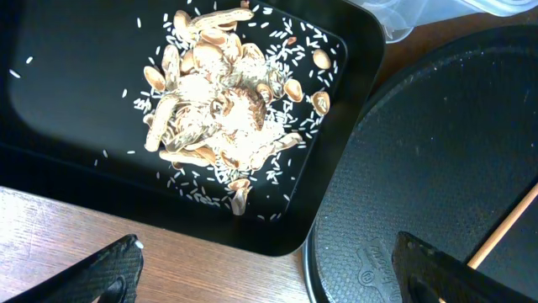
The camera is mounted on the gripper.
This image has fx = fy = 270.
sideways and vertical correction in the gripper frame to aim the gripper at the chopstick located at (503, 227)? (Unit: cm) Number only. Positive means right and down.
(24.2, 12.1)
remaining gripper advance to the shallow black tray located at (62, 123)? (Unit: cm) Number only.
12.3
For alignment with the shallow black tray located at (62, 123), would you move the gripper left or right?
left
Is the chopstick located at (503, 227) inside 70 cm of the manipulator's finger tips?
yep
